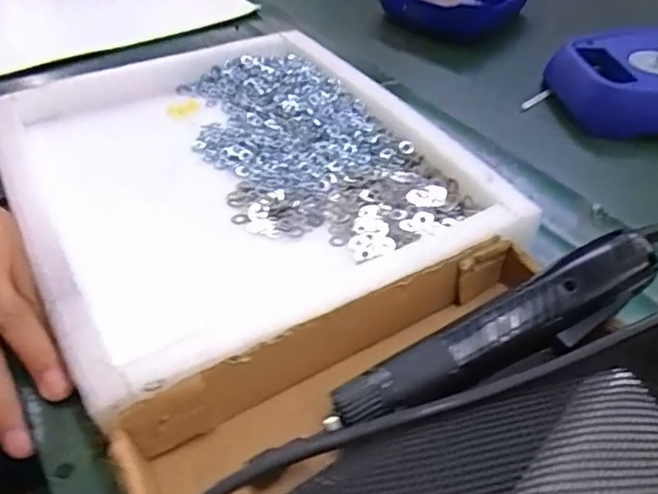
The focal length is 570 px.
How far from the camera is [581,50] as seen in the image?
22.80 inches

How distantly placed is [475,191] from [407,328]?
0.385 ft

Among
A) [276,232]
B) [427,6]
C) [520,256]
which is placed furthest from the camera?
[427,6]

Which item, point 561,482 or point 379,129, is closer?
point 561,482

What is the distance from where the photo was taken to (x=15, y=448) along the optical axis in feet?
1.038

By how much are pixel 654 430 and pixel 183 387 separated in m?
0.221

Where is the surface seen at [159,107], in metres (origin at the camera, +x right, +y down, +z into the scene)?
(-0.148, -0.122, 0.523)

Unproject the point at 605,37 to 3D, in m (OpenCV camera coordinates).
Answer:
(0.285, -0.215, 0.582)

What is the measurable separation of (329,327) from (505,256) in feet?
0.418

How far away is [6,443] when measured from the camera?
31.7 cm

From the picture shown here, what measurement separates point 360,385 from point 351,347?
0.151 feet

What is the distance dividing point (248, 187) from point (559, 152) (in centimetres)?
30.3

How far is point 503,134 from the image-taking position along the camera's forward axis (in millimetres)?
595

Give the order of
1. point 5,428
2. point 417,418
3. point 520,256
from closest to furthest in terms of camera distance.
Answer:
point 417,418 → point 5,428 → point 520,256

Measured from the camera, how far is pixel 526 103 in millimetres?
574

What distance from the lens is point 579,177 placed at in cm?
54.3

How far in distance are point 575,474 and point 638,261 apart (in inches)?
5.12

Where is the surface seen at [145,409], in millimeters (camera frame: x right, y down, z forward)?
(-85, 76, 271)

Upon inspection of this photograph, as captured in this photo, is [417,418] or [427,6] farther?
[427,6]

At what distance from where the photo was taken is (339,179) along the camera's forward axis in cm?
43.1

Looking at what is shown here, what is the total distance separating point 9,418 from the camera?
0.321m

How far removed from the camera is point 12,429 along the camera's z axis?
318 mm
